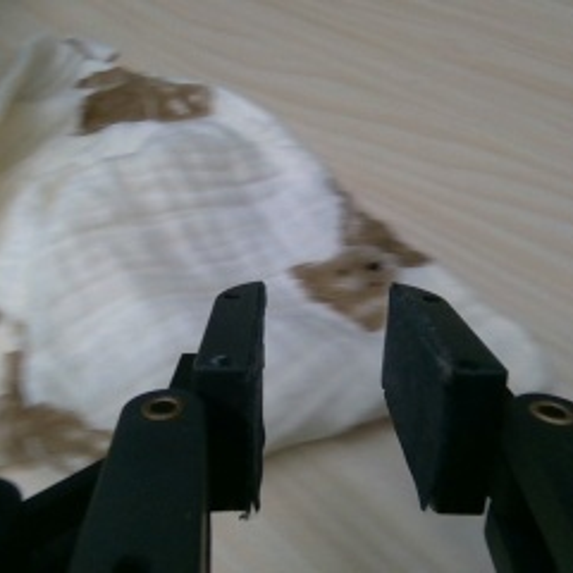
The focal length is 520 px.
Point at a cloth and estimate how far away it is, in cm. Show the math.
Pixel: (120, 194)
Opposite edges: (77, 457), (323, 168)
Span in the image = sqrt((323 - 77)^2 + (457 - 168)^2) = 380 px
Actual span: about 14.1 cm
Distance from the camera = focal length * actual span / span in the image = 520 * 14.1 / 380 = 19.3 cm
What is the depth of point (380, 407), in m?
0.16
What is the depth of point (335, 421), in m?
0.16
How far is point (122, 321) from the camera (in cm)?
15.5
